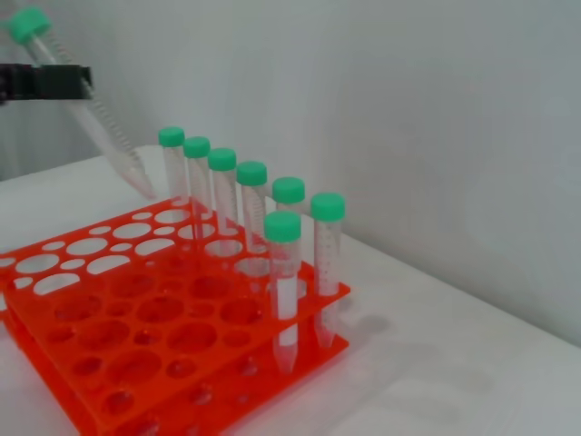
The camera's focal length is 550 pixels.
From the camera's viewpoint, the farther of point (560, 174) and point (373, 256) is point (373, 256).
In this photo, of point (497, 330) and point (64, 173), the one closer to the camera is point (497, 330).
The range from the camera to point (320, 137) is 53 centimetres.
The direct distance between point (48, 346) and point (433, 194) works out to 30 centimetres.
